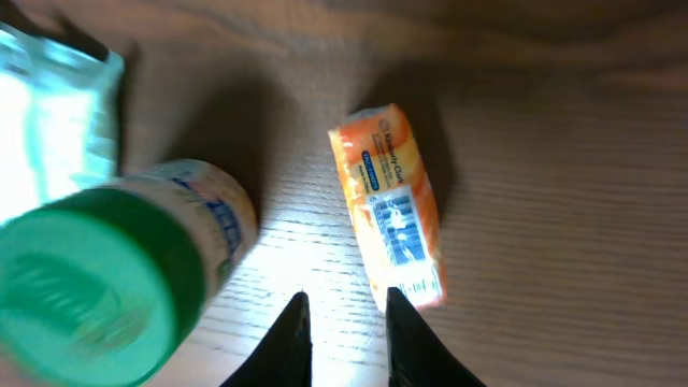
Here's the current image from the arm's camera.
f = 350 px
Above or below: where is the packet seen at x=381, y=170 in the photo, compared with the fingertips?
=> Above.
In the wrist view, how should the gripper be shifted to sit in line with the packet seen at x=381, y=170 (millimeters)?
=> 14 millimeters to the right / 28 millimeters up.
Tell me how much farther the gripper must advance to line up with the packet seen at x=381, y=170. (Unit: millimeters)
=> 40 millimeters.
